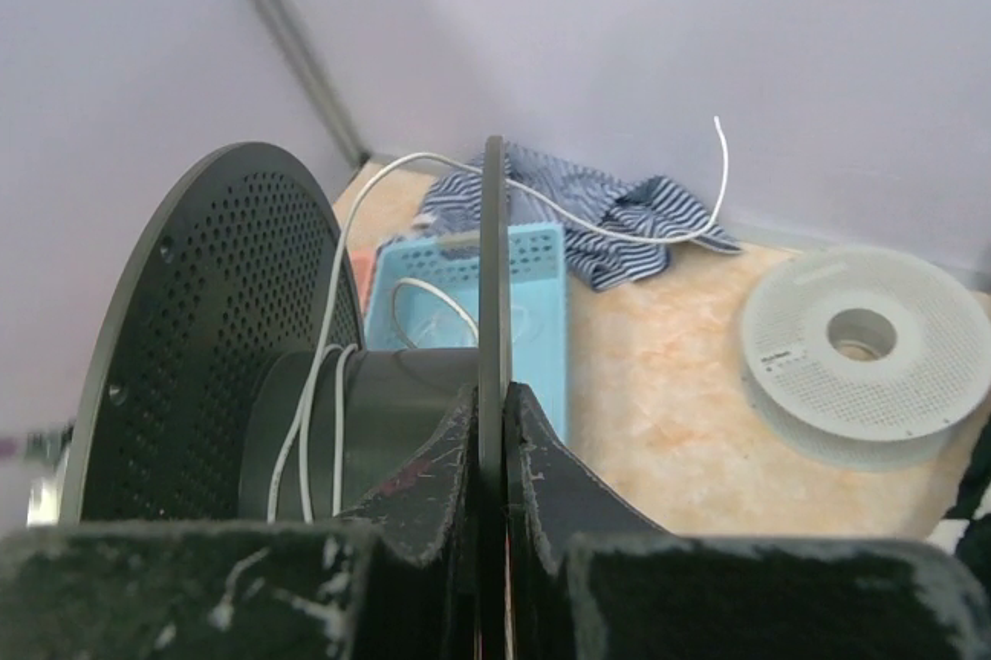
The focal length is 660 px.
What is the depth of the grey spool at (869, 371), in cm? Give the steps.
True size ≈ 20.1 cm
Edges: (869, 248), (869, 469)
Size in the image = 469 - 248 = 221 px
Distance from the camera = focal length · true size / size in the image = 660 · 20.1 / 221 = 60.0 cm
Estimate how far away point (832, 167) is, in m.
0.66
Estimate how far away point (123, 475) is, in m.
0.12
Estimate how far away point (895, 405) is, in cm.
52.6
